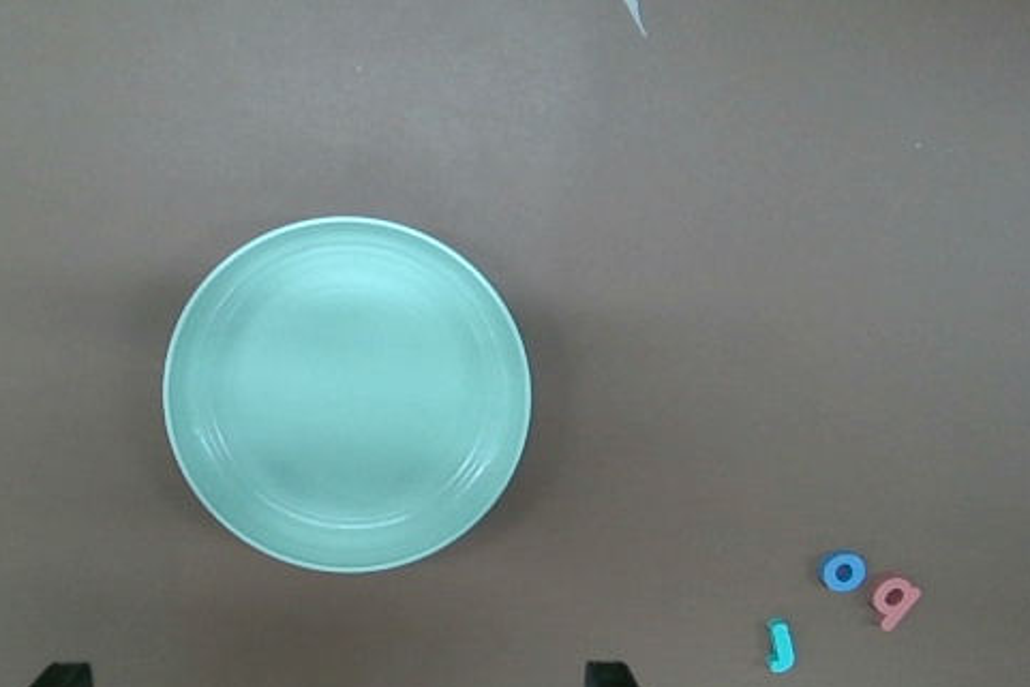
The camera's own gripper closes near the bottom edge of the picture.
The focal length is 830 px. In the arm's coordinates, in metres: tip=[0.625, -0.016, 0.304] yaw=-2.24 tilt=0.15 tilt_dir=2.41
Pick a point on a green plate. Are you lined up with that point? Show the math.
Green plate: pixel (347, 373)
Where the gripper would land: (379, 346)
Offset right in the picture ≈ -0.018 m
Offset up in the picture ≈ -0.014 m
Picture right, in the arm's axes = (cos(yaw), sin(yaw)) = (cos(-2.24), sin(-2.24)) = (-0.620, -0.784)
Picture up, in the arm's axes = (-sin(yaw), cos(yaw)) = (0.784, -0.620)
Move = offset right × picture right + offset up × picture up = -0.018 × (-0.620, -0.784) + (-0.014) × (0.784, -0.620) = (0.000, 0.023) m
Goal = tip + move = (0.625, -0.016) + (0.000, 0.023) = (0.625, 0.007) m
Distance to move = √(0.000² + 0.023²) = 0.023 m
Lined up (within 0.02 m)? 0.023 ≥ 0.02, so no
